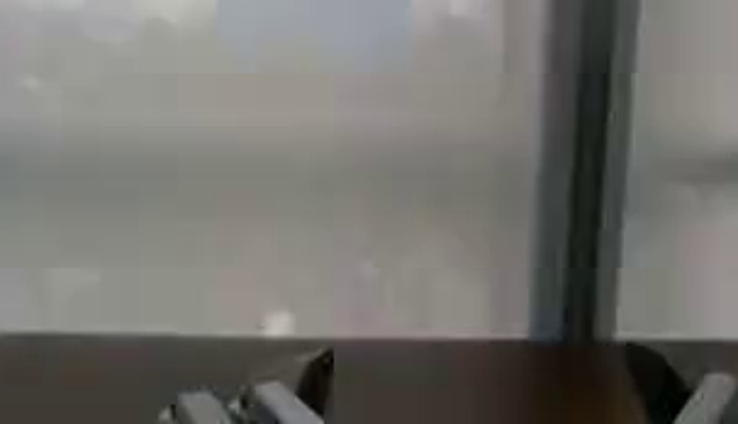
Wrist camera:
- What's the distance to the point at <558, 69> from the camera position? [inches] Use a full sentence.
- In this image, the depth of the point at <558, 69> is roughly 19.9 in.
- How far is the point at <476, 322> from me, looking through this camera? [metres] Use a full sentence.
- Measured from the camera, the point at <476, 322> is 0.554 m away.
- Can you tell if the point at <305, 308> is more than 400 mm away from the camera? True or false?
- True
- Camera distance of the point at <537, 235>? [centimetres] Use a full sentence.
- The camera is separated from the point at <537, 235> by 53.7 cm.
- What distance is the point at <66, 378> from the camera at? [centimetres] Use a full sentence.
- The camera is separated from the point at <66, 378> by 46.6 cm.
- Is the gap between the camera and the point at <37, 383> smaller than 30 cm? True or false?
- False
